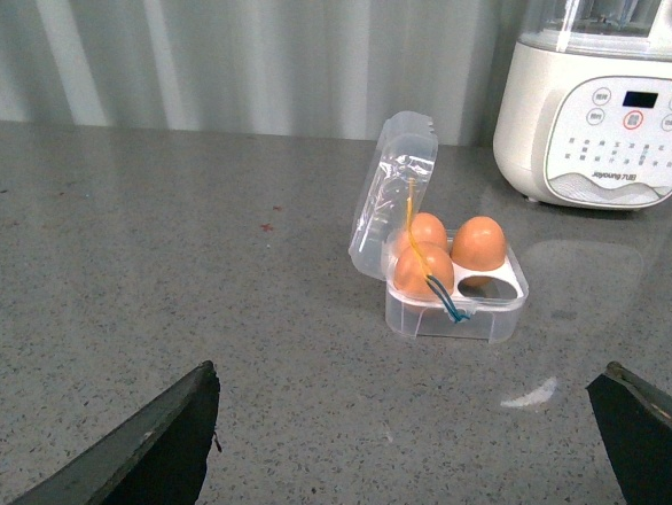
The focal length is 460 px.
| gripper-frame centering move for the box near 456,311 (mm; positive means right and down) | +53, +98 |
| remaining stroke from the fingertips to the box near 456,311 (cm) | 17 |
